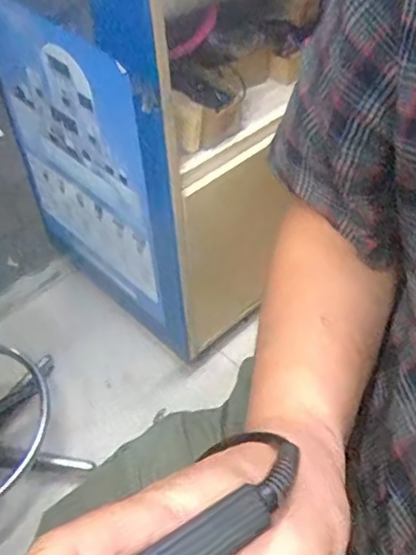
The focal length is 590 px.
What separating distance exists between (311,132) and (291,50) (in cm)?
81.1

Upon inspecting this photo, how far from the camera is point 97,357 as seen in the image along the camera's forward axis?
1.38m

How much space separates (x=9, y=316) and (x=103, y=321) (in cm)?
23.9

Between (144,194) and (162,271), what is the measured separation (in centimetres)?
18.2

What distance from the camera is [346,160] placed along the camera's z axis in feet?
1.06

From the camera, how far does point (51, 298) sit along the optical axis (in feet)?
5.23

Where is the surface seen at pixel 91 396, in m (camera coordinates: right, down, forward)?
(-0.245, 0.251, 1.278)

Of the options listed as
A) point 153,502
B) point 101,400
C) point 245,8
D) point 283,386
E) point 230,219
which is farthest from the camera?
point 101,400

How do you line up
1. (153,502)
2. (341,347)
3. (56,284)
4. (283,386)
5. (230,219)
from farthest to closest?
(56,284) → (230,219) → (341,347) → (283,386) → (153,502)

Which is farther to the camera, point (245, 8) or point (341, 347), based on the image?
point (245, 8)

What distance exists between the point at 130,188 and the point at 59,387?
1.722 ft

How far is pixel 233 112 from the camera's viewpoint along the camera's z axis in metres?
0.99

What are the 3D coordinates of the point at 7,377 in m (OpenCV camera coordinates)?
(-0.445, 0.222, 1.353)

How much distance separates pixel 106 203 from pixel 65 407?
1.440 ft

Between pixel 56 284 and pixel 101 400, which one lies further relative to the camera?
pixel 56 284

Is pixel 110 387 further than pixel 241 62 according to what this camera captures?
Yes

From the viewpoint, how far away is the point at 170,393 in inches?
51.10

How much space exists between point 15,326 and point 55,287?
13.9 cm

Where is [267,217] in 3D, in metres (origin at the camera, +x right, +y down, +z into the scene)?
(0.126, -0.126, 1.217)

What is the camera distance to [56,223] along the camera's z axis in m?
1.50

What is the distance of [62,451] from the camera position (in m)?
1.19

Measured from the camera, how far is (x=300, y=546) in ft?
0.69

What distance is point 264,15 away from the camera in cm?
104.1
